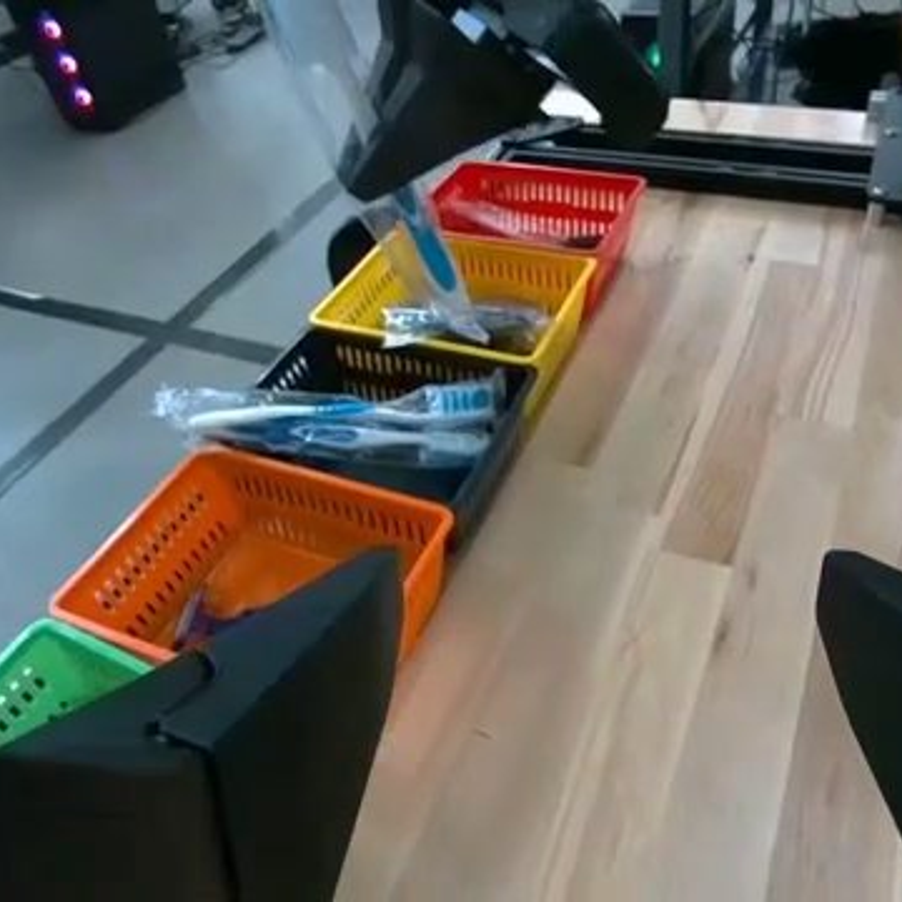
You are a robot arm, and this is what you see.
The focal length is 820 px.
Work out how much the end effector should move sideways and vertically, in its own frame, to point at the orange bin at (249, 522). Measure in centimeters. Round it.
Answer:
17 centimeters left, 13 centimeters down.
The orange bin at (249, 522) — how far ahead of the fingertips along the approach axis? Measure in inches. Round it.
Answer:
~12 inches.
